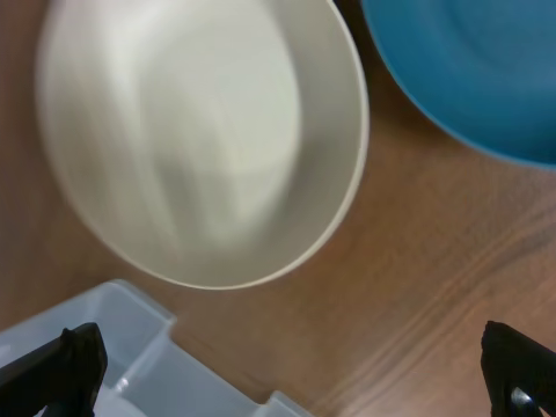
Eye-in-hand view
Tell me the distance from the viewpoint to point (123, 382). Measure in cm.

35.7

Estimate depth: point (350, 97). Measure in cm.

20.4

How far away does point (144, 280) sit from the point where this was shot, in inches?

12.4

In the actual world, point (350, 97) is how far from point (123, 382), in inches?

13.0

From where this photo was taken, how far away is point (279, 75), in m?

0.233

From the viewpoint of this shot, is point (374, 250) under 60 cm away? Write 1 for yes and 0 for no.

1

